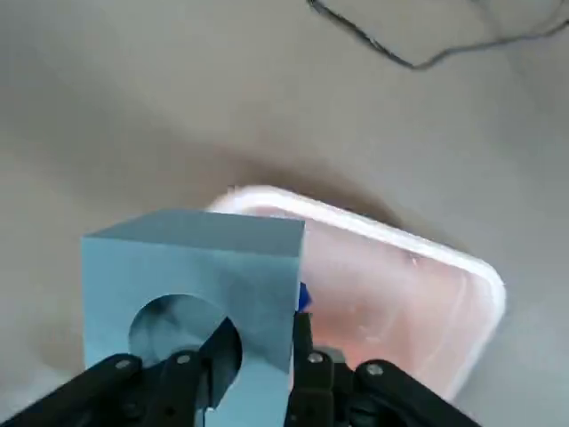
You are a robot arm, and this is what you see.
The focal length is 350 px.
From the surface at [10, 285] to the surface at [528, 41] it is 70.6 centimeters.
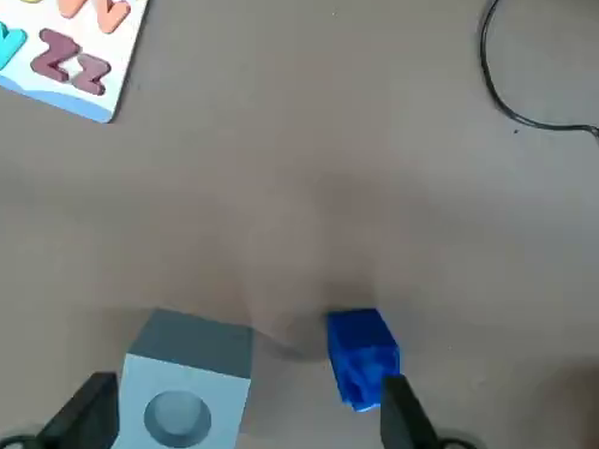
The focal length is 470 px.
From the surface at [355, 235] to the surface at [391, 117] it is 9.9 centimeters.
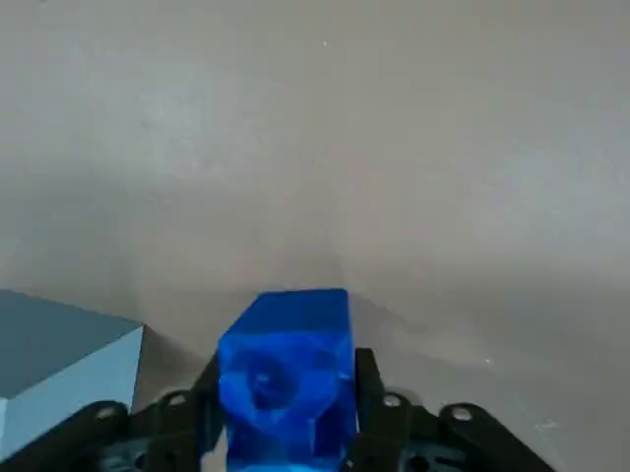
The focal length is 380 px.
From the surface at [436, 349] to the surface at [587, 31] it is 16.3 centimeters.
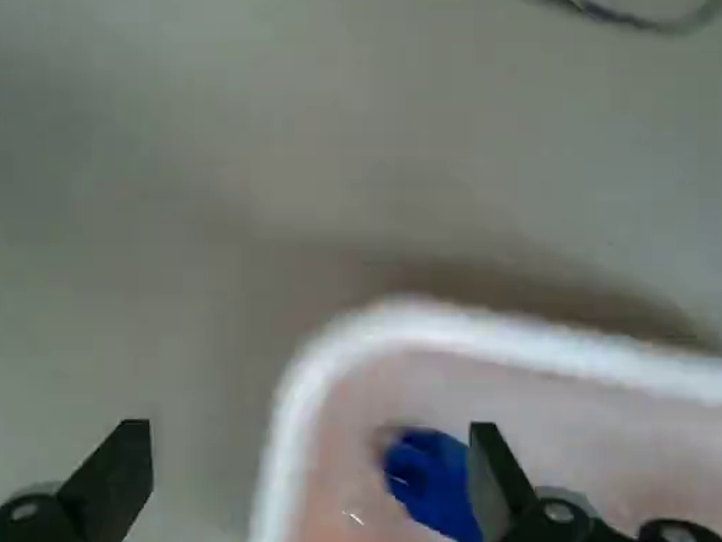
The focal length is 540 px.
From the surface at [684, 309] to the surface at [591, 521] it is 31.8 centimeters.
